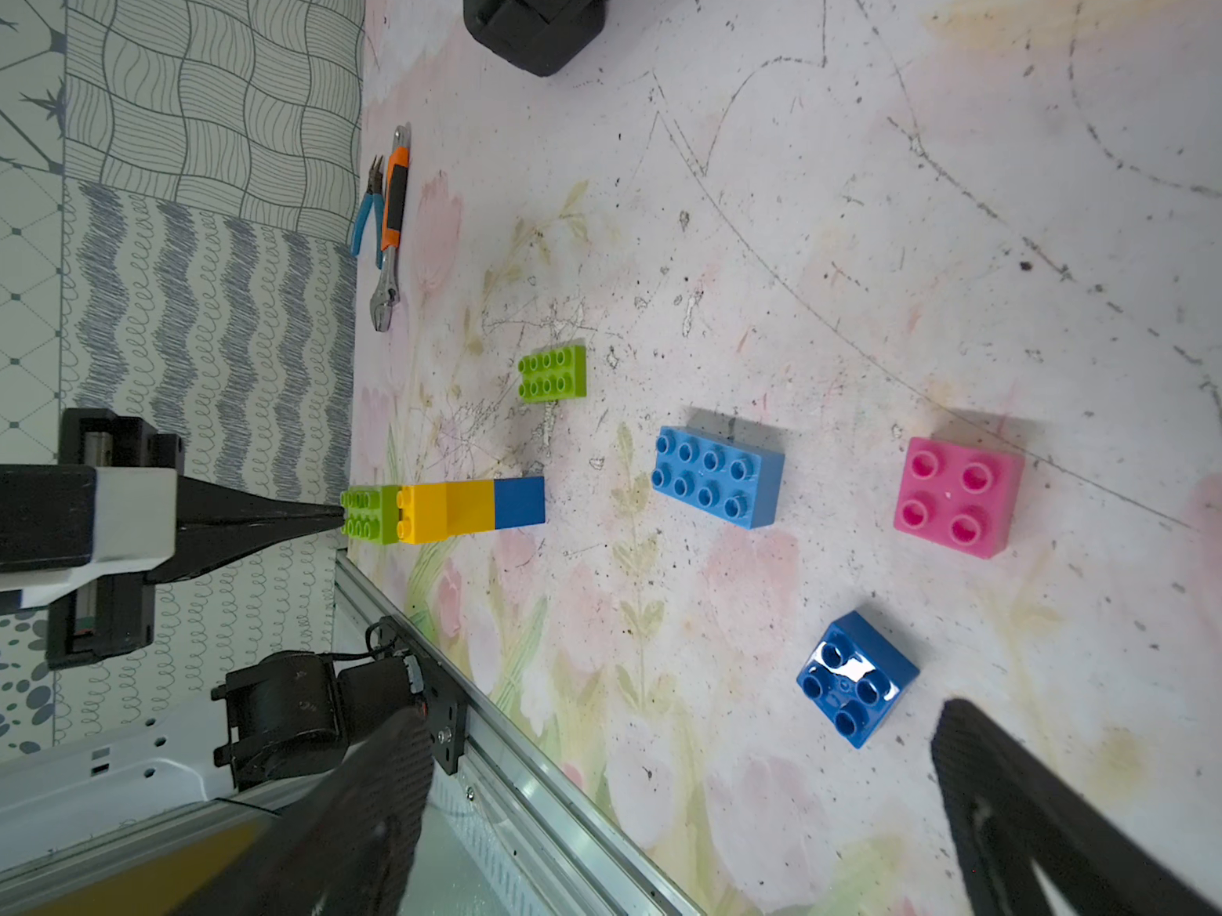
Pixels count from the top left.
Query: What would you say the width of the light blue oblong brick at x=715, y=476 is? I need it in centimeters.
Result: Somewhere near 3.2 cm.
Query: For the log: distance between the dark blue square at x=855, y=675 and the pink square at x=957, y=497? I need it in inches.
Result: It's about 2.9 in.
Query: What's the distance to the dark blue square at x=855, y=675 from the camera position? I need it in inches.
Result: I'd say 7.8 in.
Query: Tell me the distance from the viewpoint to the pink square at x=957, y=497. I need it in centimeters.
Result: Roughly 17.5 cm.
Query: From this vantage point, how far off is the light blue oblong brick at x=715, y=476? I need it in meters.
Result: It's 0.246 m away.
